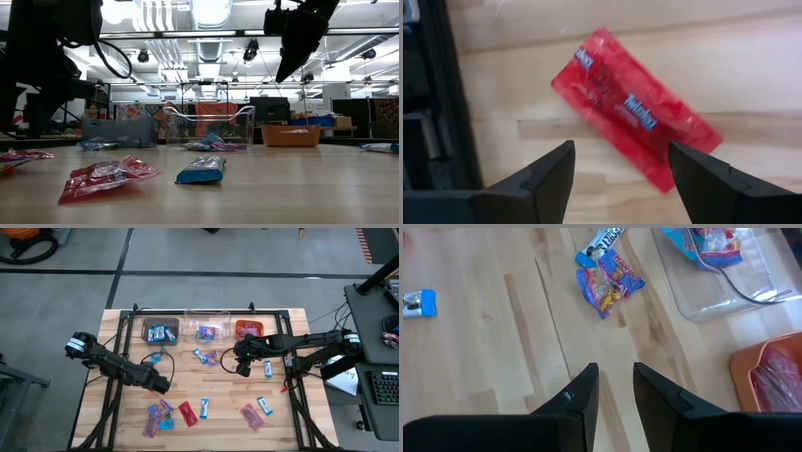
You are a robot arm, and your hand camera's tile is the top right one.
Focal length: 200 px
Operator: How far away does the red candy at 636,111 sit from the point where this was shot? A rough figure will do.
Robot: 13 centimetres
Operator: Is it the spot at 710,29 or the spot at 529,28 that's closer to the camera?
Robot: The spot at 710,29
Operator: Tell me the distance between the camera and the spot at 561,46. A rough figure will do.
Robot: 14 centimetres
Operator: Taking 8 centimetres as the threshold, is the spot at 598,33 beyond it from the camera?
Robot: Yes
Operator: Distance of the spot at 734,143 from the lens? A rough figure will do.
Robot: 13 centimetres
